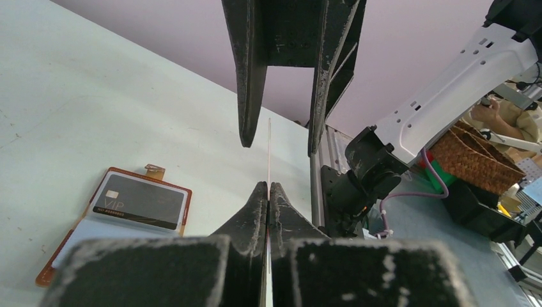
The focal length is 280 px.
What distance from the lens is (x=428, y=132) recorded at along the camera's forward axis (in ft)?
1.244

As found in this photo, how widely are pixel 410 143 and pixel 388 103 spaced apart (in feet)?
1.197

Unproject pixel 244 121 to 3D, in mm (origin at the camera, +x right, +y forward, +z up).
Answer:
(-15, 151, 18)

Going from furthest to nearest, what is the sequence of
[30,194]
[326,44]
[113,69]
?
1. [113,69]
2. [30,194]
3. [326,44]

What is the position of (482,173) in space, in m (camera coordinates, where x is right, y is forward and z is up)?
(0.542, 0.701, -0.049)

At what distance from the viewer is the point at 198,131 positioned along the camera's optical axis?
0.478 m

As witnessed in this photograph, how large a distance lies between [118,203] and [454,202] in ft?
2.513

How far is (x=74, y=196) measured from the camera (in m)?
0.292

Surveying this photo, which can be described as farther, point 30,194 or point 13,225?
point 30,194

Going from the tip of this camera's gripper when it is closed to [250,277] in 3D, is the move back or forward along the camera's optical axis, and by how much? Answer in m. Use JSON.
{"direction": "back", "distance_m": 0.099}

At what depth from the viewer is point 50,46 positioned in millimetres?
463

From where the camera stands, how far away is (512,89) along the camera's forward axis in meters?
0.731

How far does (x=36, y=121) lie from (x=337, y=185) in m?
0.445

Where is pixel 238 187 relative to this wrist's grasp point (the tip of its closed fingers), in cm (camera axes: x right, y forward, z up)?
(-5.0, 27.2, -3.2)

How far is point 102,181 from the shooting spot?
1.032ft

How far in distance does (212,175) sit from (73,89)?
0.817 ft

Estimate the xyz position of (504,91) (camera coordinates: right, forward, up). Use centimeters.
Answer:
(63.3, 74.2, 17.1)

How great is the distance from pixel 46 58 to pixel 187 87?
0.755ft

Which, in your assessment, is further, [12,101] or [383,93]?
[383,93]

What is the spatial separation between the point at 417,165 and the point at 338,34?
809 mm

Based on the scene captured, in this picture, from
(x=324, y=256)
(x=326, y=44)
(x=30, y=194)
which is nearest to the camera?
(x=324, y=256)

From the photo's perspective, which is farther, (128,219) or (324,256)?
(128,219)

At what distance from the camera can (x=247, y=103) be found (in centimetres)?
15.0

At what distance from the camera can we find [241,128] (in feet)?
0.501

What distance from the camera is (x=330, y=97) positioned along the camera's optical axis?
0.181m

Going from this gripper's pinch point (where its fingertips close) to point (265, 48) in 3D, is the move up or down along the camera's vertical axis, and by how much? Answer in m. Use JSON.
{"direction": "up", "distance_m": 0.088}

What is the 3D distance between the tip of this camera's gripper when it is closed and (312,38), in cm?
10.5
